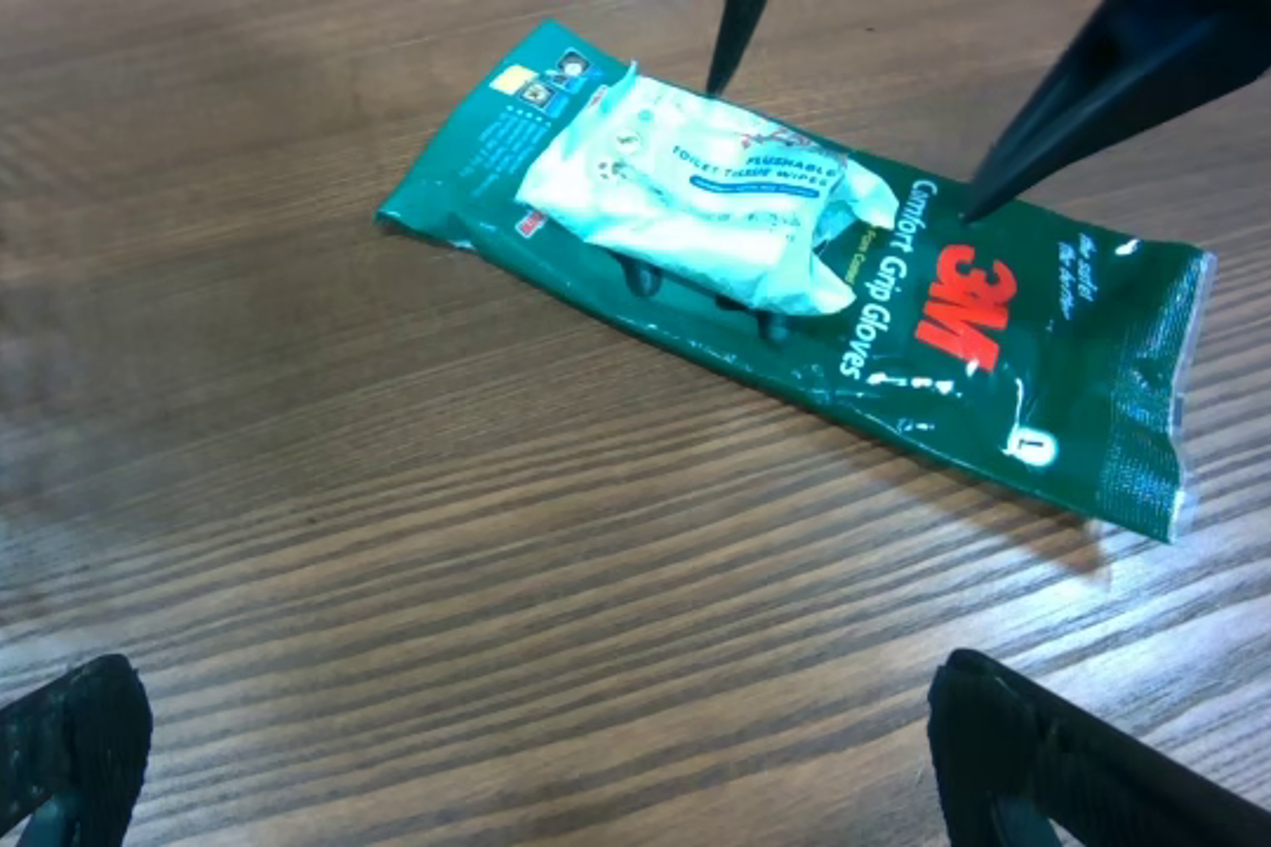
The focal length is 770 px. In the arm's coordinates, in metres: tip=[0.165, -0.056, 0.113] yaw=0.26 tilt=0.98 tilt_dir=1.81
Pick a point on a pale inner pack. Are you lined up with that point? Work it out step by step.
Pale inner pack: at (695, 175)
Spot straight below the gripper: (525, 785)
Gap right in the picture ≈ 0.058 m
Gap up in the picture ≈ 0.198 m
Picture right, in the arm's axes = (cos(yaw), sin(yaw)) = (cos(0.26), sin(0.26)) = (0.966, 0.257)
Picture up, in the arm's axes = (-sin(yaw), cos(yaw)) = (-0.257, 0.966)
Move = gap right * picture right + gap up * picture up = 0.058 * (0.966, 0.257) + 0.198 * (-0.257, 0.966) = (0.005, 0.206) m
New position = tip + move = (0.165, -0.056) + (0.005, 0.206) = (0.170, 0.150) m
Length of the move = sqrt(0.005^2 + 0.206^2) = 0.206 m
Lined up (within 0.02 m)? 0.206 >= 0.02, so no
